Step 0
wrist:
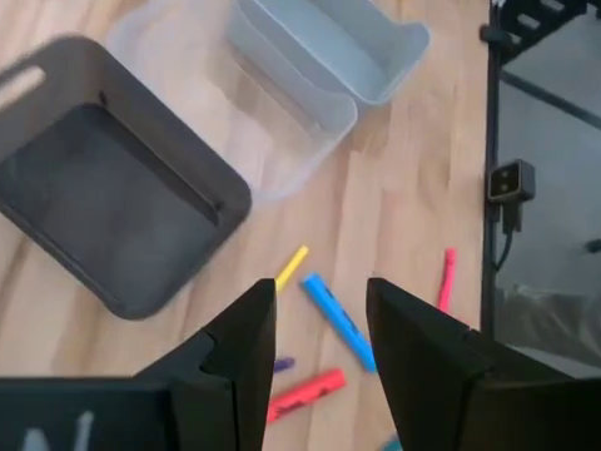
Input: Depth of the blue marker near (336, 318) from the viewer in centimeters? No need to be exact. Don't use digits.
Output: Forty centimetres
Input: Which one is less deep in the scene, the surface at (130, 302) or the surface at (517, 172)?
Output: The surface at (130, 302)
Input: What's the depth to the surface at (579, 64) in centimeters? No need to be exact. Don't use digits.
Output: Two hundred fourteen centimetres
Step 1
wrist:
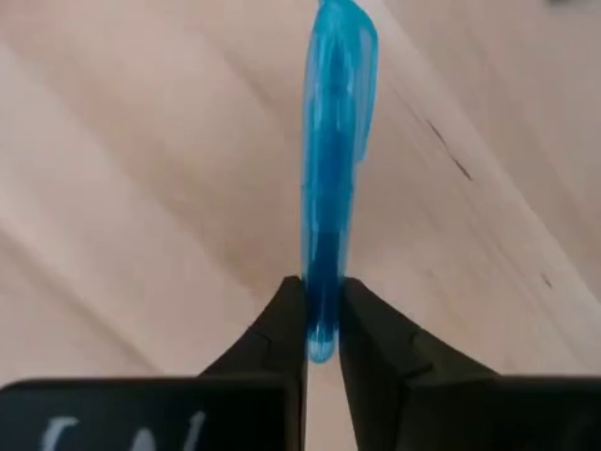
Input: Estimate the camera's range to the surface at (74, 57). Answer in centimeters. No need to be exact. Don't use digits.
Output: Twelve centimetres
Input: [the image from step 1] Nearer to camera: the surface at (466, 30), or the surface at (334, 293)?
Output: The surface at (334, 293)
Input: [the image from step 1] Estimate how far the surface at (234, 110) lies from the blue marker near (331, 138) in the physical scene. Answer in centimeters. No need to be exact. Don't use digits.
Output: Five centimetres
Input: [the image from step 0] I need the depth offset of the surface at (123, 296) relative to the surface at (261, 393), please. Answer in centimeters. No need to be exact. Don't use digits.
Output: Twenty-six centimetres
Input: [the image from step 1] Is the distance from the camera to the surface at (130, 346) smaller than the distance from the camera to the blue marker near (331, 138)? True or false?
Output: False
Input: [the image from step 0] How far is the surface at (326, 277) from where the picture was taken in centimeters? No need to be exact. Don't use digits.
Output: Forty-two centimetres
